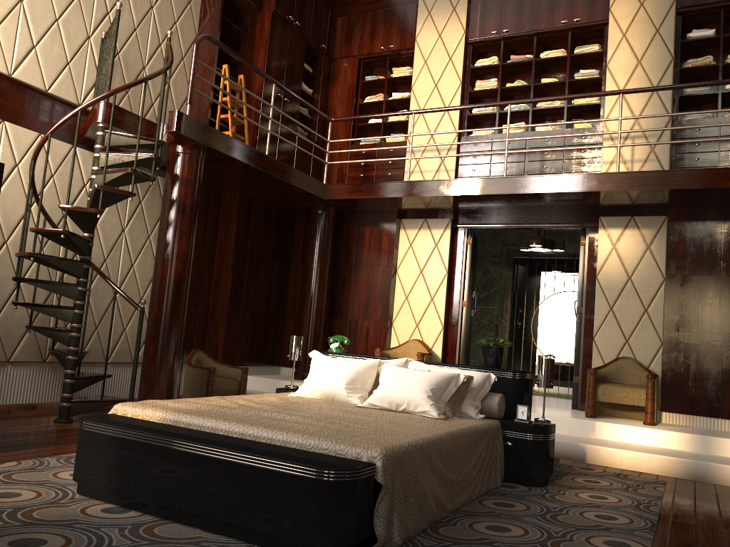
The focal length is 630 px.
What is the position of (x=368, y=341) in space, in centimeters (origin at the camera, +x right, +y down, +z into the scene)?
(4, 75, 693)

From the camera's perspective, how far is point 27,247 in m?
4.83

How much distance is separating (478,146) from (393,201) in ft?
3.87

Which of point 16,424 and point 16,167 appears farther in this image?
point 16,167

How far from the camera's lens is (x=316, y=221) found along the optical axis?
6995mm

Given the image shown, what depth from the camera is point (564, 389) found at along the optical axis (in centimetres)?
785

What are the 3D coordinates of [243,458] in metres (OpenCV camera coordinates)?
(-0.45, 0.68, 2.33)

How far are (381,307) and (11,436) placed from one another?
3.89 meters

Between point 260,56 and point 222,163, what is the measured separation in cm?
179

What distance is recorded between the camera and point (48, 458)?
11.0ft

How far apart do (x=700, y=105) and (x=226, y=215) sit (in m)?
4.88

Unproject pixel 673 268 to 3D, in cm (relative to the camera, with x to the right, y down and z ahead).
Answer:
(275, -5, 564)

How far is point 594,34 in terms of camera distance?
6598 mm

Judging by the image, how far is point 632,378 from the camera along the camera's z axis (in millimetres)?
5618

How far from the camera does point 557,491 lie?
3.63 metres

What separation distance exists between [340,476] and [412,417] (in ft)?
3.89

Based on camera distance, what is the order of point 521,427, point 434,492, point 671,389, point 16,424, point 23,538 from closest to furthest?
1. point 23,538
2. point 434,492
3. point 521,427
4. point 16,424
5. point 671,389

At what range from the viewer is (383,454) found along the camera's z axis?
2.36 metres

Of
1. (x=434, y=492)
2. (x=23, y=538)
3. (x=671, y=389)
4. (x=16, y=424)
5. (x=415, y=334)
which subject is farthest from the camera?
(x=415, y=334)

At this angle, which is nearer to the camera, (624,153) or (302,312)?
(624,153)

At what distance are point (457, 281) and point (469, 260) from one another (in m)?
0.27

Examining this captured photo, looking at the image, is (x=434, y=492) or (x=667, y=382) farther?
(x=667, y=382)

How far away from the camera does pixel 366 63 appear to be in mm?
7777
